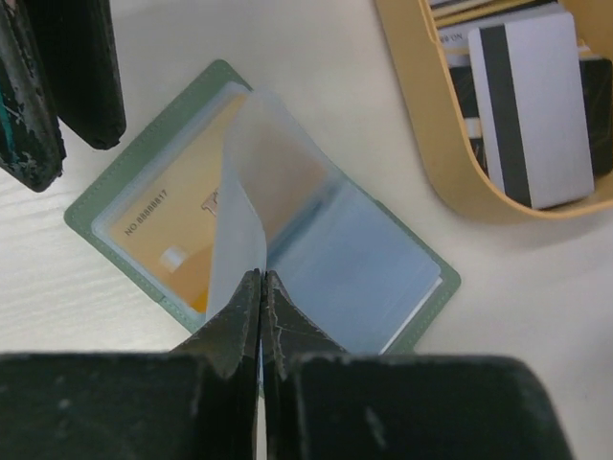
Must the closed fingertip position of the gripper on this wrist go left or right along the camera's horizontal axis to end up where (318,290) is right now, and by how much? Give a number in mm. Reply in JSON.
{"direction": "right", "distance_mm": 22}

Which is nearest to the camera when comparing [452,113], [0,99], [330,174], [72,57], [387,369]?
[387,369]

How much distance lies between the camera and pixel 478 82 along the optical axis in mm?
192

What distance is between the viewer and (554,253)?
222mm

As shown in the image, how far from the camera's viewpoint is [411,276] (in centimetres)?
20.3

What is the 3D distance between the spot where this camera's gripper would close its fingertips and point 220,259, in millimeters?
35

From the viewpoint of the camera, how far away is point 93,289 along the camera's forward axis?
0.577 ft

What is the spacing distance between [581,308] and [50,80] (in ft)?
0.834

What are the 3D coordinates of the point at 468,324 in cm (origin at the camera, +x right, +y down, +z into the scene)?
(7.8, 4.6, 20.9)

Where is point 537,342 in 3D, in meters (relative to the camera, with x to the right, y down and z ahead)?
(0.113, 0.056, 0.215)

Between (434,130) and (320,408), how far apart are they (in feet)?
0.582

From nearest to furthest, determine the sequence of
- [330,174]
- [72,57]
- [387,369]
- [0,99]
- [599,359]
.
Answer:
[387,369], [0,99], [72,57], [330,174], [599,359]

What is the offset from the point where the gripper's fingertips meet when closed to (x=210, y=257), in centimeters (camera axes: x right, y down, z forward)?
(-2.5, -0.5, 2.8)

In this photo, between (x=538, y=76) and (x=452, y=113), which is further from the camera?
(x=538, y=76)

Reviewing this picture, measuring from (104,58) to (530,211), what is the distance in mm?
163

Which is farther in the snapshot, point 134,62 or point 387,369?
point 134,62

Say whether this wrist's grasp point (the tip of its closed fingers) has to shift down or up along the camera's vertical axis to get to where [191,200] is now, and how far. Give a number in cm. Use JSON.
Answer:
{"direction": "up", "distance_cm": 3.0}

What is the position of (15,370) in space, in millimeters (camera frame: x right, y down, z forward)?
(-23, 11, 31)

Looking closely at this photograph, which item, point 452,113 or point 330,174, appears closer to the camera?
point 452,113

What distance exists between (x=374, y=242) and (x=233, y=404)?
158 millimetres

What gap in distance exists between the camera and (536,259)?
22.0 cm

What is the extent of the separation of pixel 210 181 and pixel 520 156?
14.2cm

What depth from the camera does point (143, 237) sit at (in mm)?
171

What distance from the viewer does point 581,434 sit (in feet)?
0.702

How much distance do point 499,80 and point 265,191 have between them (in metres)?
0.116

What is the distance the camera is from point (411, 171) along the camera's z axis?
0.212m

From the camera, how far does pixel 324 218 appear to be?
0.193 metres
